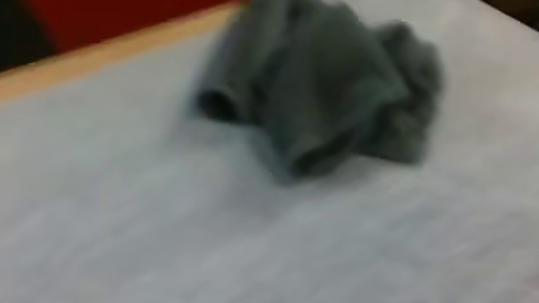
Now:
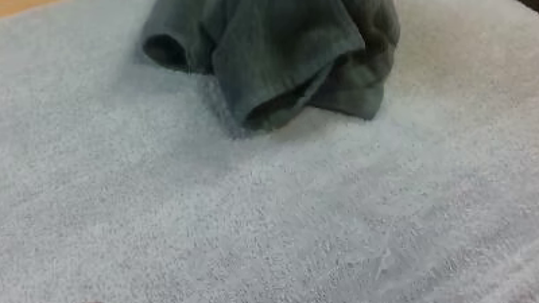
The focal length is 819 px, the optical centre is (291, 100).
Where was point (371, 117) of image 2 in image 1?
[416, 163]
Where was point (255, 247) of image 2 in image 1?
[301, 291]
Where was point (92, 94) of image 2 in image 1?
[146, 149]
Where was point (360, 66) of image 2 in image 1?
[404, 114]
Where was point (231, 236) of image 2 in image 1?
[278, 281]
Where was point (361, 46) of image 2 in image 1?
[405, 95]
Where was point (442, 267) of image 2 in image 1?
out of view
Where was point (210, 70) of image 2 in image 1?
[260, 123]
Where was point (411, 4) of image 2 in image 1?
[456, 53]
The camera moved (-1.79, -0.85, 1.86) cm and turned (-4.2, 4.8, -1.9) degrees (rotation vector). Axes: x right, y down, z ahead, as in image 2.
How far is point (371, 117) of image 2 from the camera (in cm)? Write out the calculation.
Match in image 1: (416, 163)
Lens distortion: small
Corrected for the turn = (416, 163) rotated by (4.2, -4.8, 1.9) degrees = (345, 105)
Parallax in x = 345 - 371 = -26 px
Pixels from centre = 345 - 291 = 54 px
Depth = (focal length × move right - pixels from centre × move ahead) / parallax = (819 × (-1.79) - 54 × 1.86) / (-26) = (-1466.01 - 100.44) / (-26) = -1566.45 / (-26) = 60.2 cm
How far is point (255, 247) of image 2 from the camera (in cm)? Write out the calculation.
Match in image 1: (301, 291)
Lens distortion: small
Corrected for the turn = (301, 291) rotated by (4.2, -4.8, 1.9) degrees = (227, 228)
Parallax in x = 227 - 255 = -28 px
Pixels from centre = 227 - 291 = -64 px
Depth = (focal length × move right - pixels from centre × move ahead) / parallax = (819 × (-1.79) - (-64) × 1.86) / (-28) = (-1466.01 - (-119.04)) / (-28) = -1346.97 / (-28) = 48.1 cm
